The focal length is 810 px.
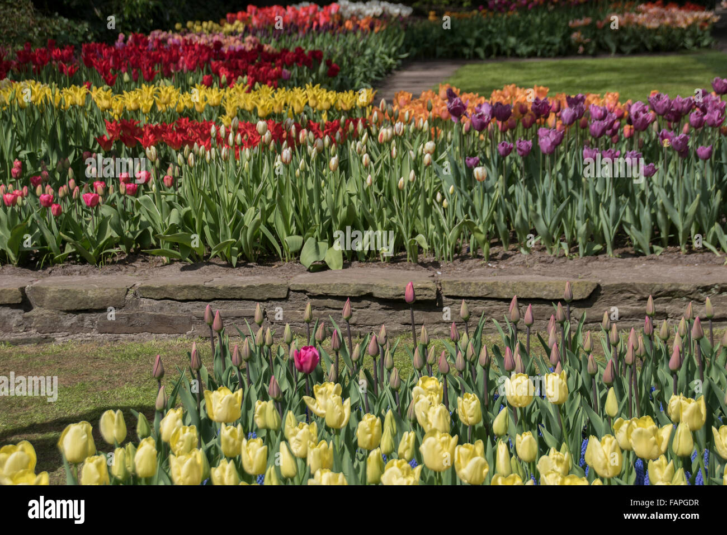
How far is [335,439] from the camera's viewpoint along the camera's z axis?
2191 millimetres

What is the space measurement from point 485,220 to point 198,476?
3050 millimetres

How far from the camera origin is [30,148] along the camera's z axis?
5676mm

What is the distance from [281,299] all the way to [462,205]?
4.02 ft

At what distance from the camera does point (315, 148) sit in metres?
4.96

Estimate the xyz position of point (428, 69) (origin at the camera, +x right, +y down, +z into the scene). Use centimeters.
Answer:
(110, -338, 1388)

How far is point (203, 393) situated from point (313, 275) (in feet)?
5.76

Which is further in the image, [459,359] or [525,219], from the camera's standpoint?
[525,219]

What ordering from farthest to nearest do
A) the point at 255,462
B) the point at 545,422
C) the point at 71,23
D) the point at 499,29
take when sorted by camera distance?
the point at 499,29 → the point at 71,23 → the point at 545,422 → the point at 255,462

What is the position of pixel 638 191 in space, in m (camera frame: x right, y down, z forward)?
(1.58, -0.44, 4.68)

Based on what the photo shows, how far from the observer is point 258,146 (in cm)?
508

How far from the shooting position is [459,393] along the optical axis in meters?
2.63

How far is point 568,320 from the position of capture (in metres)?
2.87

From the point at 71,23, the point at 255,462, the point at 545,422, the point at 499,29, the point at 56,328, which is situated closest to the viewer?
the point at 255,462

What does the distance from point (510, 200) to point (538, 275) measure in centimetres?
75

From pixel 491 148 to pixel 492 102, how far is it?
1.03 m

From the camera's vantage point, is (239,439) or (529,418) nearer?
(239,439)

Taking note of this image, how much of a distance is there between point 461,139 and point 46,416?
2931 mm

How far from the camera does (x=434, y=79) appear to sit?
41.5 ft

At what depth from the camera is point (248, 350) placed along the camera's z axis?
8.62 ft

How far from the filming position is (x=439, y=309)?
4117 millimetres

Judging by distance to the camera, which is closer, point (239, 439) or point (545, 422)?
point (239, 439)

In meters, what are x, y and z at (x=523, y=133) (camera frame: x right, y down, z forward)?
(1.14, -0.95, 5.79)
